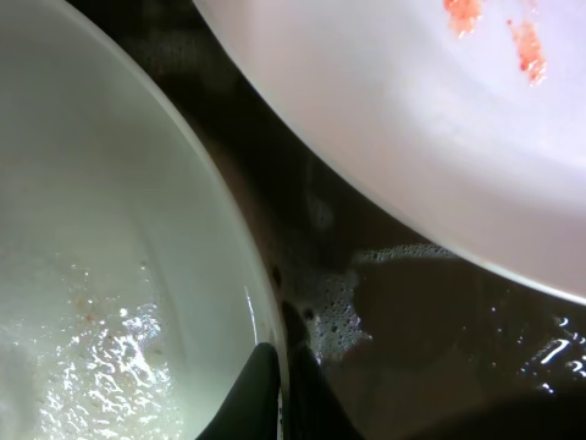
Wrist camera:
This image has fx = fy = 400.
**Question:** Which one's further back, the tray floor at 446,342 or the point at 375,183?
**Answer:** the tray floor at 446,342

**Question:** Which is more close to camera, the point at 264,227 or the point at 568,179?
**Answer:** the point at 568,179

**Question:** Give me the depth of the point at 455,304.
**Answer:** ~8.8 cm

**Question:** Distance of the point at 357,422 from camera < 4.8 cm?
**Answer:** nope

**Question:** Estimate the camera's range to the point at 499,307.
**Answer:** ~8.6 cm

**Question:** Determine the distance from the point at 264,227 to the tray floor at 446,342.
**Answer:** ~4.9 cm

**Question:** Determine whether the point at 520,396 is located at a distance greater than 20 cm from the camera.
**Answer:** nope

